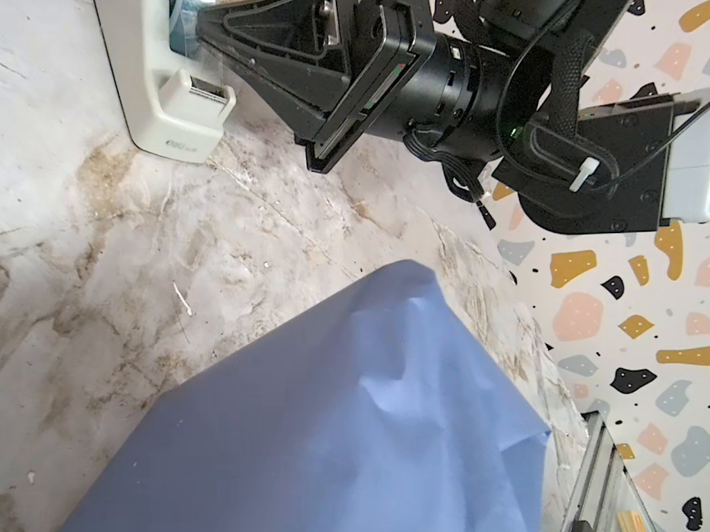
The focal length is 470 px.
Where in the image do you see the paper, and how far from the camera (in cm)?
(295,476), 8.3 cm

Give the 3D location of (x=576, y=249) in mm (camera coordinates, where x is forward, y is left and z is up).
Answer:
(684, -260, 11)

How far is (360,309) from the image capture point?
11.9cm

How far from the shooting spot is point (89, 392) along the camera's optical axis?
0.172 metres

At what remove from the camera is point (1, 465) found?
13.5 cm

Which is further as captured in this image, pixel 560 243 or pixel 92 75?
pixel 560 243

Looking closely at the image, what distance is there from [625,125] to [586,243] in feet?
1.373

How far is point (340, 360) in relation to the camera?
0.343ft

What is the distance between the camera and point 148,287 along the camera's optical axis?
8.57 inches

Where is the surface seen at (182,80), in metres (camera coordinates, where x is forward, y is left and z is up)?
(0.236, 0.089, 0.087)

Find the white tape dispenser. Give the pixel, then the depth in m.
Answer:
[150, 82], 0.242 m

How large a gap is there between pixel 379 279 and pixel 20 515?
0.146 metres

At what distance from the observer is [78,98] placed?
0.760 feet

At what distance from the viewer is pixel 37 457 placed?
14.5 centimetres

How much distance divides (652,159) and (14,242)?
0.305 m

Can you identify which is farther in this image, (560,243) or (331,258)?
(560,243)

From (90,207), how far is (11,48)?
0.275 feet

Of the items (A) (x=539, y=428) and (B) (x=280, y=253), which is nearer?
(A) (x=539, y=428)

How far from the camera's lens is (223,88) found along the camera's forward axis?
0.263 metres
